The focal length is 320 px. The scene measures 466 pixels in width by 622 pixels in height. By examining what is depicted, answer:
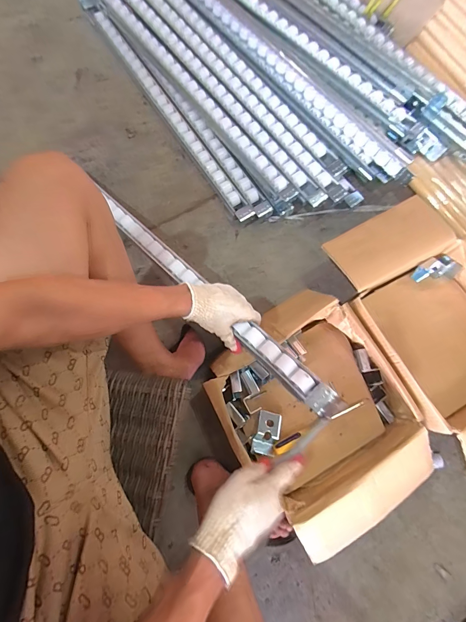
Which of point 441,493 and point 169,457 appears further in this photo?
point 441,493

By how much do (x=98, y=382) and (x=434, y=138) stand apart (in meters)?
1.00

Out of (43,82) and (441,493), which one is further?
(43,82)

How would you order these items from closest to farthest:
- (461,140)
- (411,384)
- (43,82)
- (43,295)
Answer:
(43,295) < (411,384) < (461,140) < (43,82)

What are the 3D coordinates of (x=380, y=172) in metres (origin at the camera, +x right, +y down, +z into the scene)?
(0.380, -0.359, 0.814)

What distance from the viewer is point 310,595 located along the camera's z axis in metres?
0.62

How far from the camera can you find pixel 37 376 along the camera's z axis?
408 millimetres

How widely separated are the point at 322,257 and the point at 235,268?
0.742 ft

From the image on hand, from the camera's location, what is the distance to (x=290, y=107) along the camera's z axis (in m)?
0.84

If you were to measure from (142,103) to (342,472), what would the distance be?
1.07 metres

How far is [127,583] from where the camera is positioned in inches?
14.70

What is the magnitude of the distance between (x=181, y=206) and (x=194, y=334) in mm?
351

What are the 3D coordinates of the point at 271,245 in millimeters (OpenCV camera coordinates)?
(100, -170, 812)

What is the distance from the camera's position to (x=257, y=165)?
788mm

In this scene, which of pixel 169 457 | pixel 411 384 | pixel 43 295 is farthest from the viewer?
pixel 411 384

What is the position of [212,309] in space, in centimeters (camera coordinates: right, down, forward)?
(-3.3, -0.2, 51.1)

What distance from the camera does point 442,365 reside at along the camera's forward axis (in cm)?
70.7

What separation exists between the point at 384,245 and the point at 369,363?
266mm

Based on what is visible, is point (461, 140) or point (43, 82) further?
point (43, 82)

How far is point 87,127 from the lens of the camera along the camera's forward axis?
87.9cm

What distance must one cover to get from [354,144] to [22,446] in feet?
3.05

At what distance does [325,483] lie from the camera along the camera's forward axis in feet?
1.98

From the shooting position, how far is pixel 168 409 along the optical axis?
51.0cm
